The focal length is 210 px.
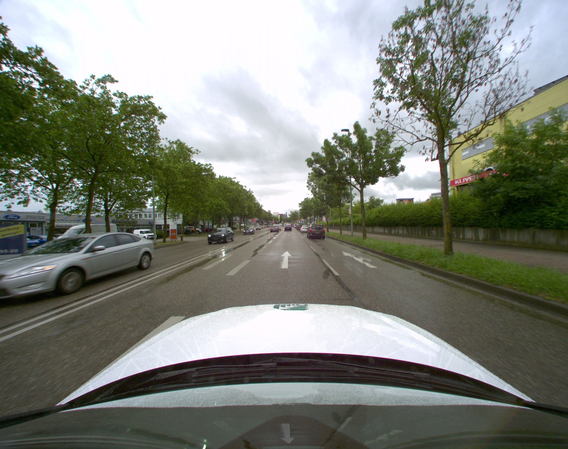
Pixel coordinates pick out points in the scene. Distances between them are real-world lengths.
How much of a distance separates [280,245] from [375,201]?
21242mm

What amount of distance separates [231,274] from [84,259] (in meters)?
3.84

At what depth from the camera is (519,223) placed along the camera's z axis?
10.4 metres

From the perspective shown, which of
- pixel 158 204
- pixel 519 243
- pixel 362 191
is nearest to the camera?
pixel 519 243

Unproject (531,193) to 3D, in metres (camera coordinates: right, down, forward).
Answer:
(11.43, -1.39, 9.97)

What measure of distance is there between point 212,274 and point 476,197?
43.9 ft

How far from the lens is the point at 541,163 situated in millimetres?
9579

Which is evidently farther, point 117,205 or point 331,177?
point 117,205

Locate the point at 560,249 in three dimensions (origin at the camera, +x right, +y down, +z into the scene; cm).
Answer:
(1112, 106, 869)

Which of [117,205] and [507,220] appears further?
[117,205]

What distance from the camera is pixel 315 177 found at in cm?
1772

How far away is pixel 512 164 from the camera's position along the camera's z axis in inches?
385

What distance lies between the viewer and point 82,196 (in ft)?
72.0

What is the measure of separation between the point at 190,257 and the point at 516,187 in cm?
1581

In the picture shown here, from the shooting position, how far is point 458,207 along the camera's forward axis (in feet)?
45.8

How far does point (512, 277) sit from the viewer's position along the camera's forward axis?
190 inches

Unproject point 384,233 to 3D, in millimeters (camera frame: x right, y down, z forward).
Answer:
(11389, 1188, 25087)

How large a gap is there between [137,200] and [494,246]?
3092 centimetres

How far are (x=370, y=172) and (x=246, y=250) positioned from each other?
10271 mm

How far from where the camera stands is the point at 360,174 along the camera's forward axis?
1612cm

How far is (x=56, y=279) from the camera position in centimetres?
524

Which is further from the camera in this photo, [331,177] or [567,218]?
[331,177]

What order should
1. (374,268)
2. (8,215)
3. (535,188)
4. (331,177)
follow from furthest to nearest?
(8,215) > (331,177) > (535,188) > (374,268)
